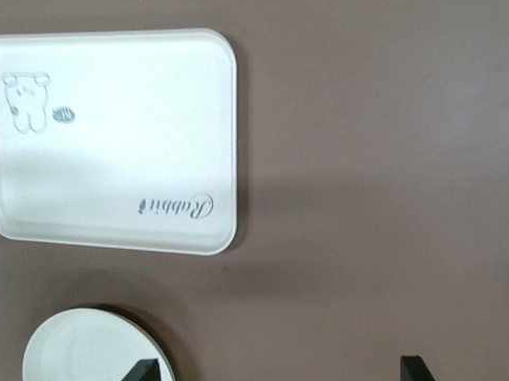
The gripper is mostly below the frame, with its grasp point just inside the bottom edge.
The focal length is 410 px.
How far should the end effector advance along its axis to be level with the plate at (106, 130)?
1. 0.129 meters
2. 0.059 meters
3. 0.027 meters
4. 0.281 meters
4.
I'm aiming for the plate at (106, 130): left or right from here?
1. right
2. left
2.
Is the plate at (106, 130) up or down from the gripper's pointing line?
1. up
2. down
1.
